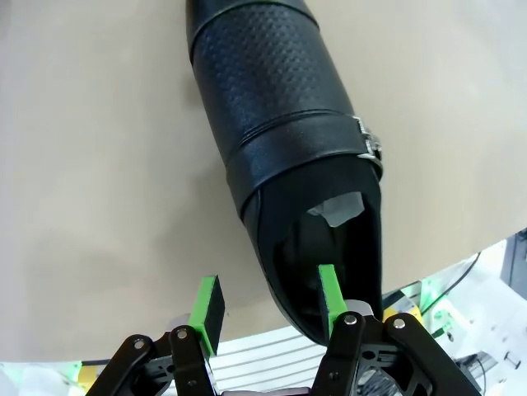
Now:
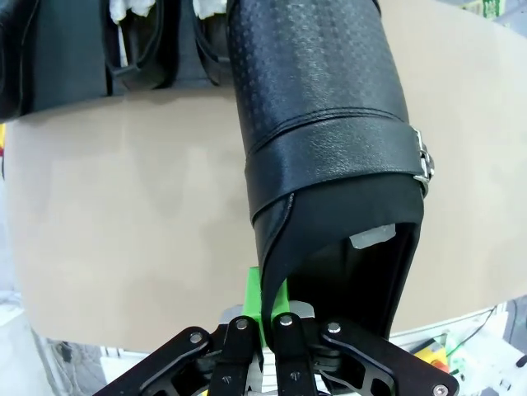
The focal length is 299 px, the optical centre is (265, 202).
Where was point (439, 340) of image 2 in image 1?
[409, 292]
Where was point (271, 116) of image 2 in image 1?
moved
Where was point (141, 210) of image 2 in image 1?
out of view
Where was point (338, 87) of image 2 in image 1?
moved
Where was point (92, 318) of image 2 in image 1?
out of view
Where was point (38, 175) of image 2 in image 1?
out of view
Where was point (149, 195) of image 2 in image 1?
out of view
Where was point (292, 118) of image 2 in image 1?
moved
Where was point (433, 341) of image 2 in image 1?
[401, 294]
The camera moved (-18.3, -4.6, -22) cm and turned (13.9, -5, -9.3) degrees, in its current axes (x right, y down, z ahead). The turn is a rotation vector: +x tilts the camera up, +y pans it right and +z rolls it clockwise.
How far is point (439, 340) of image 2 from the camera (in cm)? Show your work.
In image 1: (409, 292)
Lens distortion: too large to triangulate
Depth ≈ 59.7 cm
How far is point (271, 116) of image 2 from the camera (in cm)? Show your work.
In image 1: it moved, so can't triangulate
Depth ≈ 10.6 cm
